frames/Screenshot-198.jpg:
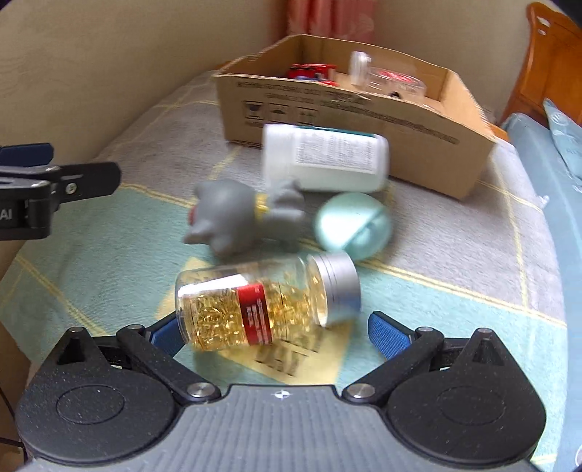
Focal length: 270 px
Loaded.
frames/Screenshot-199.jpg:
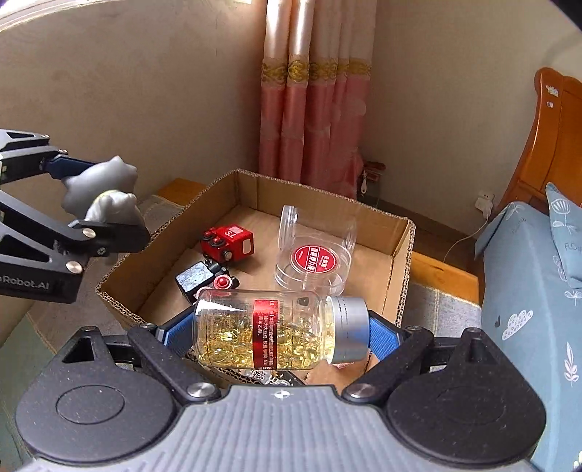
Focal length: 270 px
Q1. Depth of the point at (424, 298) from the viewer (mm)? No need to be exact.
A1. 311 millimetres

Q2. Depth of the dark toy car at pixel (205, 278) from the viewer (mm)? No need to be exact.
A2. 262 millimetres

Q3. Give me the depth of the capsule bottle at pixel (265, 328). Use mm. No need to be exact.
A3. 113 millimetres

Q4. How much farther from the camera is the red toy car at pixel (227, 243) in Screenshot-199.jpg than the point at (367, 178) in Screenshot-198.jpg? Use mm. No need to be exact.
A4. 128 millimetres

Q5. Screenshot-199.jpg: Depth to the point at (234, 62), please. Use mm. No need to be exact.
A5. 487 millimetres

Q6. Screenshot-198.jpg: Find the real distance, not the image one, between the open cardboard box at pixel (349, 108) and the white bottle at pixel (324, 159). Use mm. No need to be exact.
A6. 65 millimetres

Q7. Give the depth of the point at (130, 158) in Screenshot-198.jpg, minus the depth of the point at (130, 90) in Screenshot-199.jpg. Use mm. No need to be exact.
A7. -61 millimetres

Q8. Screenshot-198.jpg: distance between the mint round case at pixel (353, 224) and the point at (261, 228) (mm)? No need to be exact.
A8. 61 millimetres

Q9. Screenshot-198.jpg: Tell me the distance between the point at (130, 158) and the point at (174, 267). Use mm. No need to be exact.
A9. 164 millimetres

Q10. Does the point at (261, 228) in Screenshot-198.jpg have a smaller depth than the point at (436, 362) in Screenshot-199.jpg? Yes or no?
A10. no

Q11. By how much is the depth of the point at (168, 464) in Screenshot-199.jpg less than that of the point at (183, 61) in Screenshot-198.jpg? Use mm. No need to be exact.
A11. 321 millimetres

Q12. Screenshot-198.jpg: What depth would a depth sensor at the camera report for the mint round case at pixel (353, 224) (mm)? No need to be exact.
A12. 175 millimetres

